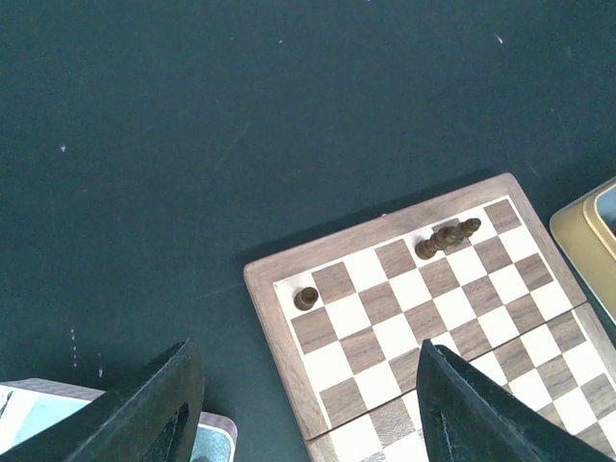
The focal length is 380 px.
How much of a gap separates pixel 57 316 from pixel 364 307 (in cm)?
25.1

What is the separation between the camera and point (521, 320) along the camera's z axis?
0.335 m

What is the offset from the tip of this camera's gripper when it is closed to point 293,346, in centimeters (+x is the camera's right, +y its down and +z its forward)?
(-1.4, 5.7, 20.3)

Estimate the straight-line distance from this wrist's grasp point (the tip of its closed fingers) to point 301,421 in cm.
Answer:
21.6

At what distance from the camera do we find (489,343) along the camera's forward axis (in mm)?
323

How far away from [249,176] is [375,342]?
0.191m

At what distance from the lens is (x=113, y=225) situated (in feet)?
1.086

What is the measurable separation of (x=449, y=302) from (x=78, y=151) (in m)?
0.365

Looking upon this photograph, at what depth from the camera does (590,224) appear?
13.86 inches

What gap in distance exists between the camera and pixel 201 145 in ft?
1.206

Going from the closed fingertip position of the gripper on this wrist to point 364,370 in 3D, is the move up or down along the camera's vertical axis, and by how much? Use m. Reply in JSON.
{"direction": "down", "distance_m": 0.076}

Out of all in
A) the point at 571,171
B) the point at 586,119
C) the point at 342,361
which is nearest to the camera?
the point at 342,361

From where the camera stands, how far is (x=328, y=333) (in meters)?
0.306

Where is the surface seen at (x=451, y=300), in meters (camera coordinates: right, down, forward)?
(0.125, 0.059, 0.331)

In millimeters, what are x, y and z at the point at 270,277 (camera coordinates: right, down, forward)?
(-32, 36, 313)

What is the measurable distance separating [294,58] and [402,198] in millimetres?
198

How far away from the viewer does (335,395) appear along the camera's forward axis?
0.958 feet

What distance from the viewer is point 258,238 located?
34.7 centimetres

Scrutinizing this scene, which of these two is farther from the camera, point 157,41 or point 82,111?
point 157,41

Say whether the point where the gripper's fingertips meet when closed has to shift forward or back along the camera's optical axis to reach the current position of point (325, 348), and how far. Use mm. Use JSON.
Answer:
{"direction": "forward", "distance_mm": 206}

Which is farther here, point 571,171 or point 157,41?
point 571,171

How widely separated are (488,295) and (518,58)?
0.325 m

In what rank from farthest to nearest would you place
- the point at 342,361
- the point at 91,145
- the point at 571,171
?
the point at 571,171 > the point at 91,145 > the point at 342,361

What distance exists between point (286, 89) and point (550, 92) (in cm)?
32.8

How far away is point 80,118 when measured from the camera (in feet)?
1.173

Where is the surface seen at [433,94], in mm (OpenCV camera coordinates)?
(143, -160, 431)

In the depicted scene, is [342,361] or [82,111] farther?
[82,111]
